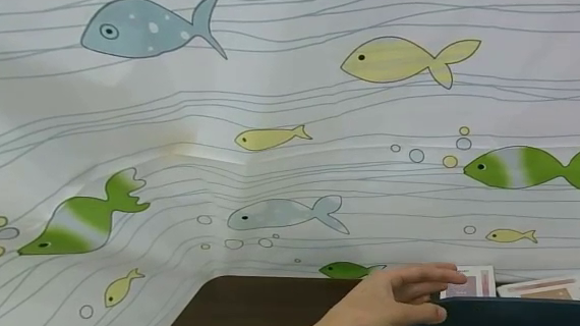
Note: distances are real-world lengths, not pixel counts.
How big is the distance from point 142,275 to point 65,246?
136 millimetres

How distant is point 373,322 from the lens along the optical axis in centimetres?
40.9

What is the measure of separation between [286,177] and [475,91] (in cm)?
26.4

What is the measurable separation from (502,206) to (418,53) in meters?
0.25

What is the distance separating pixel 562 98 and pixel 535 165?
99 mm

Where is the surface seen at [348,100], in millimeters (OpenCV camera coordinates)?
(68, -79, 555)

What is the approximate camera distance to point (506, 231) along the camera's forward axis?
0.60 meters

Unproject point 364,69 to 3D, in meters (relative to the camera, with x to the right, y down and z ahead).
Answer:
(0.081, -0.112, 0.528)

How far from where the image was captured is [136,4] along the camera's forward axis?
57.3cm

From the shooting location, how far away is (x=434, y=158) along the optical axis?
1.878ft

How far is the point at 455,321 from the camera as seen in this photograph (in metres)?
0.55

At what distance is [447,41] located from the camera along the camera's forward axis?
497 mm

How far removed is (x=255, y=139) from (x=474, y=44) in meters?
0.28

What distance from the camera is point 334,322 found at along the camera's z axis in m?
0.42

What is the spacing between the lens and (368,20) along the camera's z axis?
494mm

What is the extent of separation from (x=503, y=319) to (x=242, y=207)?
1.262 feet

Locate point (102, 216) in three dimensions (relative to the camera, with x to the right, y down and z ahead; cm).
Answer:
(-21.4, 7.5, 65.0)

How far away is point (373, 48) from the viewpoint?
51.4 centimetres
